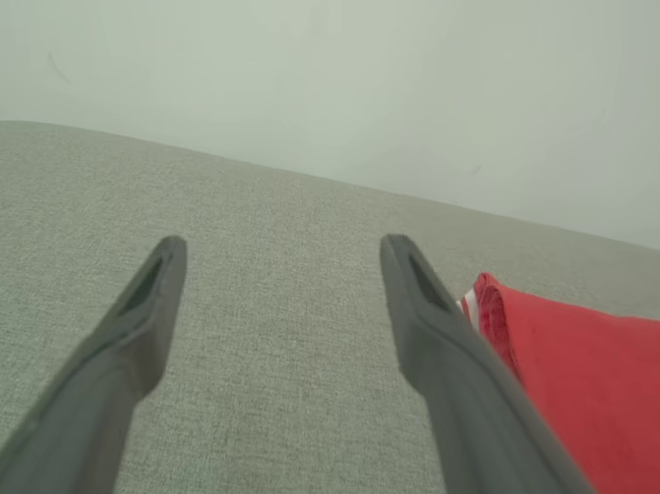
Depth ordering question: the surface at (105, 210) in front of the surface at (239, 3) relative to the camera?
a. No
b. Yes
b
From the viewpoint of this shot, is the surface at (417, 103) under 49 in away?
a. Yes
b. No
a
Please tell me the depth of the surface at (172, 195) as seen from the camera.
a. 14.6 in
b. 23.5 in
a
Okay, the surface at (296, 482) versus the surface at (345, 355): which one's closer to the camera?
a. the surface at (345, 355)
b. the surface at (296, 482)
b
